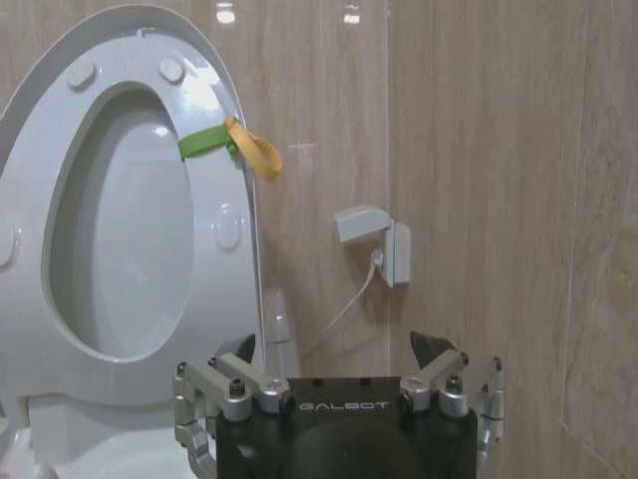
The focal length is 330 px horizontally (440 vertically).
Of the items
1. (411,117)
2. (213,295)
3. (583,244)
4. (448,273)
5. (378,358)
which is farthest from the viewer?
(378,358)

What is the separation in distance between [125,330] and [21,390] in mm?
126

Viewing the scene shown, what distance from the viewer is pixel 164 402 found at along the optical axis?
17.40 inches

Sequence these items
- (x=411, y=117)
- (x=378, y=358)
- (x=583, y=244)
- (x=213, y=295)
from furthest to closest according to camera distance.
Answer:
(x=378, y=358), (x=411, y=117), (x=213, y=295), (x=583, y=244)

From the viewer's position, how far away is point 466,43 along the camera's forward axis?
18.93 inches

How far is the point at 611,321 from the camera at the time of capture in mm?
272

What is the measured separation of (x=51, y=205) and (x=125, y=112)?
0.145 metres

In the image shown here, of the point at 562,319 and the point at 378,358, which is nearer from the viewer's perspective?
the point at 562,319

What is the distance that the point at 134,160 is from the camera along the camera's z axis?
0.508 m

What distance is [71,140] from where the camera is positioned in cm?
46.9

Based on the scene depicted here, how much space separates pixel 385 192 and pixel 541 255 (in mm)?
519

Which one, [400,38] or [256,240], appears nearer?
[256,240]

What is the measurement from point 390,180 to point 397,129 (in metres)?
0.099

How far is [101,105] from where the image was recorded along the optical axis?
48.9 cm

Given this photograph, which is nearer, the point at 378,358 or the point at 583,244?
the point at 583,244

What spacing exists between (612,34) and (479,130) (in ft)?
0.607

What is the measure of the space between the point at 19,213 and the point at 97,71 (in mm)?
188

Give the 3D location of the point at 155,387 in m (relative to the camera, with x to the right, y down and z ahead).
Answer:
(-0.229, 0.142, 0.434)

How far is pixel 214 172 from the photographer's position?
1.512 feet

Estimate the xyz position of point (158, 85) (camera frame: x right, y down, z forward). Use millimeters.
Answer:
(-252, -184, 486)

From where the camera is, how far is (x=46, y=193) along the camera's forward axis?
452 mm

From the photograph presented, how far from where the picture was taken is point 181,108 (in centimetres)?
47.8

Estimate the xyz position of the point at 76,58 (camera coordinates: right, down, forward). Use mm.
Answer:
(-400, -228, 514)
